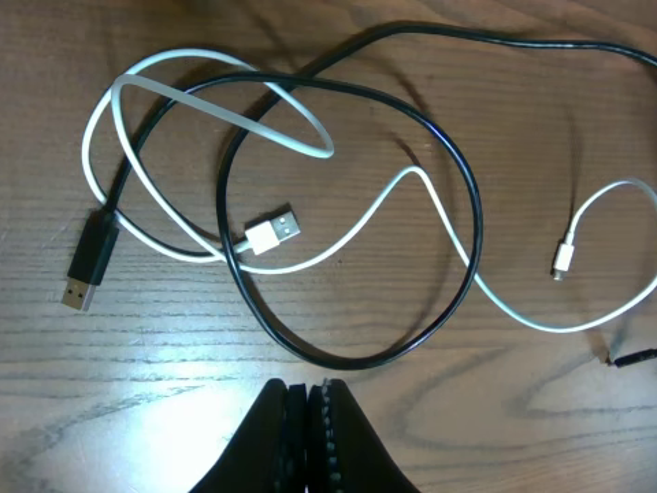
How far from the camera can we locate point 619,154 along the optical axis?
0.30m

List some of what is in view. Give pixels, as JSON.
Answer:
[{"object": "white cable", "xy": [433, 196]}]

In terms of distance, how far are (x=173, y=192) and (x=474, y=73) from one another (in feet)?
0.58

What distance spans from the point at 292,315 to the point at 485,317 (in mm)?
129

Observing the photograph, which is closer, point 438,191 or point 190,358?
point 190,358

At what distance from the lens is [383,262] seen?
25.4cm

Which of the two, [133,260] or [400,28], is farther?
[400,28]

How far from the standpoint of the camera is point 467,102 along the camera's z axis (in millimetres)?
253

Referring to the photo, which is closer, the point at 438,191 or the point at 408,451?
the point at 438,191

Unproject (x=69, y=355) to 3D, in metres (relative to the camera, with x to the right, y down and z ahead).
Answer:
(-0.124, 0.052, 0.205)

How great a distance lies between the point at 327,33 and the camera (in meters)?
0.22

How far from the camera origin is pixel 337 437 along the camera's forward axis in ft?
0.22

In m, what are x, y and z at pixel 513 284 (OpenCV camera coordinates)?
(0.119, 0.024, 0.291)

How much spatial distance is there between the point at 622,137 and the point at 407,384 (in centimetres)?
21.4

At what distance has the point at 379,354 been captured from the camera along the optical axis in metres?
0.27

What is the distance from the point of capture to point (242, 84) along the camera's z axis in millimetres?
209

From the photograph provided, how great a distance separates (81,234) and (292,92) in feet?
0.39

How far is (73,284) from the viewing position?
198mm
